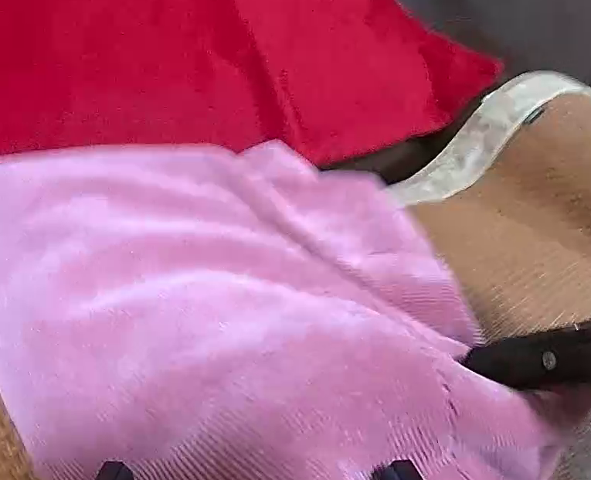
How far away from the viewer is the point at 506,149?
49.5cm

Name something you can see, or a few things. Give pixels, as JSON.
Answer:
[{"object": "pink ribbed garment", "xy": [226, 357]}]

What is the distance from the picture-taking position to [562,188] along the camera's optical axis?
448mm

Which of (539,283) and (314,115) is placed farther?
(314,115)

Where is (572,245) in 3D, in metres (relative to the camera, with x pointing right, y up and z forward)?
(0.270, 0.009, 0.409)

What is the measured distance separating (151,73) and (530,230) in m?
0.37

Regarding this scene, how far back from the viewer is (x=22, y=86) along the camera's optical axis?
0.30 m

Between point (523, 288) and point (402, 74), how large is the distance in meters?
0.31

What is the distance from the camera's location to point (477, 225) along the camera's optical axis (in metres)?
0.43

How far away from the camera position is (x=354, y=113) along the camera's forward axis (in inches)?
19.30

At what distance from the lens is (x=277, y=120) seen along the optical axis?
0.43 metres

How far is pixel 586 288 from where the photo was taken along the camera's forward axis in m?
0.35

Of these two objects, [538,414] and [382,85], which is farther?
[382,85]

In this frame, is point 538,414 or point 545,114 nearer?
point 538,414

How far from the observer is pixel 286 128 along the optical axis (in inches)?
17.09

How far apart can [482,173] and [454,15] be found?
43.6cm

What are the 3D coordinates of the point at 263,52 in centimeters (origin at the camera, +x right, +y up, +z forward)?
(-2.6, 18.1, 42.8)

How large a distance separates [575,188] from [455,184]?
0.13 meters
